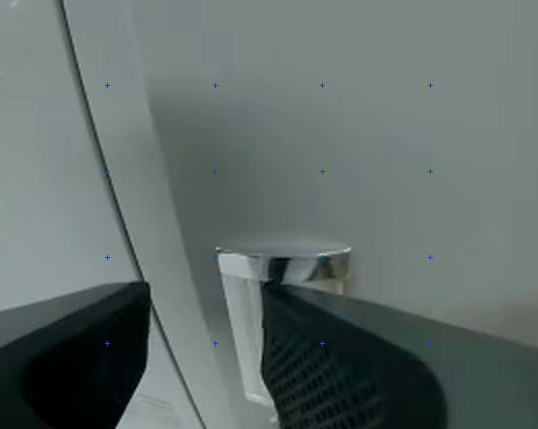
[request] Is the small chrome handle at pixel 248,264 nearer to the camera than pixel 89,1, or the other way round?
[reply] Pixel 89,1
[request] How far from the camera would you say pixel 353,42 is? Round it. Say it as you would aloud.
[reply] Seven centimetres
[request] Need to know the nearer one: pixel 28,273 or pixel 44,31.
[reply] Pixel 44,31
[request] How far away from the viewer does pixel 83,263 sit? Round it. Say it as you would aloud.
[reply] Fourteen centimetres
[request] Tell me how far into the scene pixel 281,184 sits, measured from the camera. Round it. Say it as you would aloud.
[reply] Ten centimetres
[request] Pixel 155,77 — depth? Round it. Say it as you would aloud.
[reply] Eight centimetres
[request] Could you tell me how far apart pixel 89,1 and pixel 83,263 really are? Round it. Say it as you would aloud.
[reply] Twelve centimetres
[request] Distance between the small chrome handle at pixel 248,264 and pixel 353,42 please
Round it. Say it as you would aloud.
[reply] Nine centimetres
